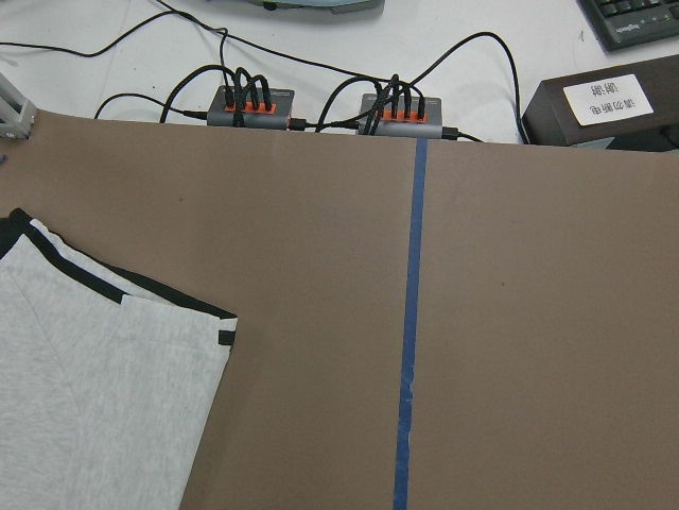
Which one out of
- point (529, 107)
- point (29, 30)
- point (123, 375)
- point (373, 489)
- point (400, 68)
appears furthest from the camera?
point (29, 30)

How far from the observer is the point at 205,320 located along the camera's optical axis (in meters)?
0.384

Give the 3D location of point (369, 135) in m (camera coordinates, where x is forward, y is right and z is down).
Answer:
(0.464, 0.027, -0.112)

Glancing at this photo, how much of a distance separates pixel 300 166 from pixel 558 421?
30.3cm

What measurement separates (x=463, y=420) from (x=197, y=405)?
0.667ft

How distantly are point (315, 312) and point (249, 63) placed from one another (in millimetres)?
374

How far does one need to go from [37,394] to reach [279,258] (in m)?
0.224

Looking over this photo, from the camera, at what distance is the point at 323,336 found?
0.405 m

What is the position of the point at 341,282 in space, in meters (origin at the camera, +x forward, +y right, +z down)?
(0.419, 0.000, 0.024)

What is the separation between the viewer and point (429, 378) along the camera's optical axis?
390 mm

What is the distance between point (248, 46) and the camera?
24.94 inches

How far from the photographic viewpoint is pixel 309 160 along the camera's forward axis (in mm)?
457

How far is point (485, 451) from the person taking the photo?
37.1cm

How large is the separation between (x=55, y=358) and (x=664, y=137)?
0.621m

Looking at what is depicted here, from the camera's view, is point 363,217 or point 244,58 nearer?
point 363,217

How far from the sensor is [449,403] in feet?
1.256

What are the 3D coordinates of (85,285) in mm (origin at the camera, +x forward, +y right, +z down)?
(422, -220, 27)

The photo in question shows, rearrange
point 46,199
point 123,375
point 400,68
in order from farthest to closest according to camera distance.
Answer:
point 400,68 → point 46,199 → point 123,375

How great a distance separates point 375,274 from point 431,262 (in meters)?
0.049

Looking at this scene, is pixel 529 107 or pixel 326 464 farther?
pixel 529 107

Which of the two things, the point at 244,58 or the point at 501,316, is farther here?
the point at 244,58

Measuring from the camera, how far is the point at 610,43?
0.601 metres

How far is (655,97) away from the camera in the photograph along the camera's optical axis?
0.506m
